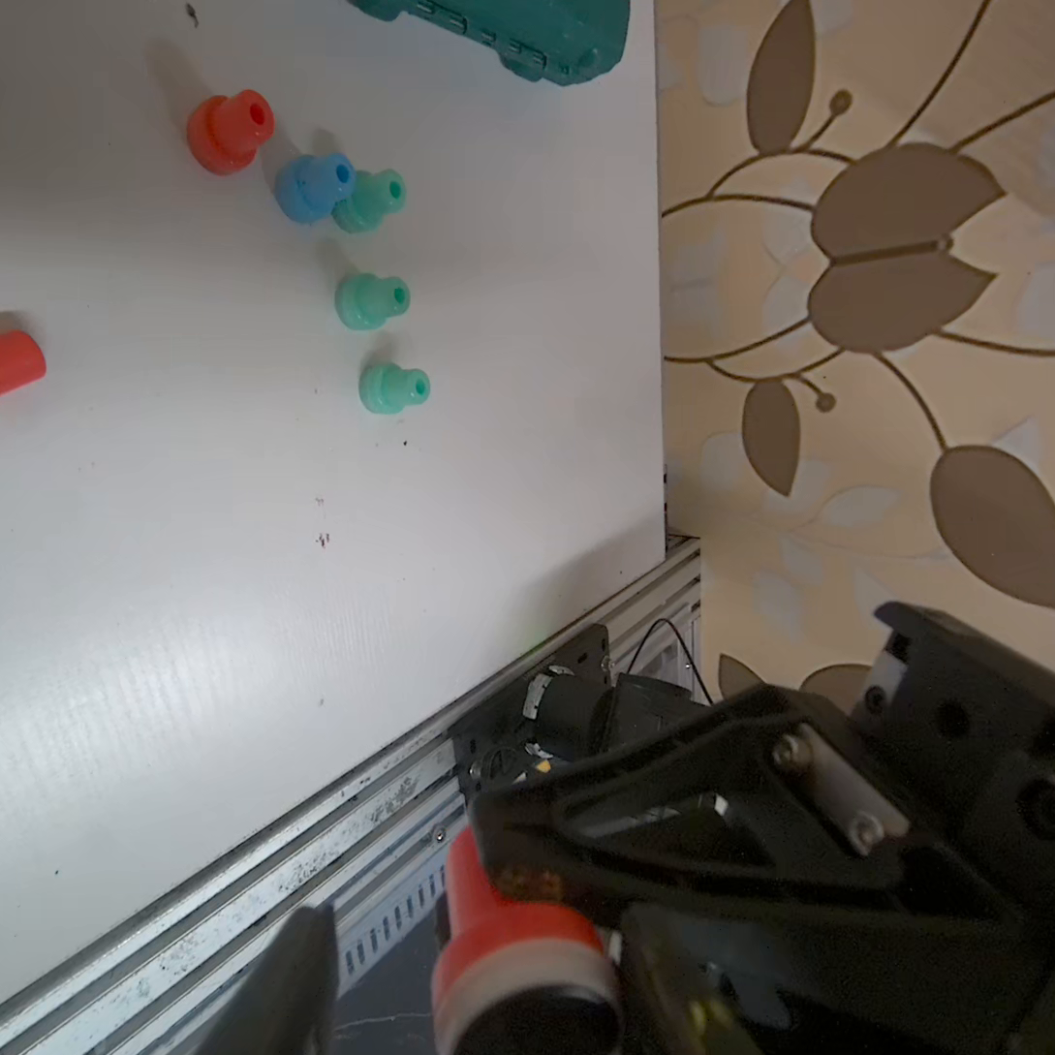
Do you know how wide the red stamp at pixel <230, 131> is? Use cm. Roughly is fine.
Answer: Probably around 4 cm.
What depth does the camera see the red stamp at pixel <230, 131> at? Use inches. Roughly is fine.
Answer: Estimated at 11 in.
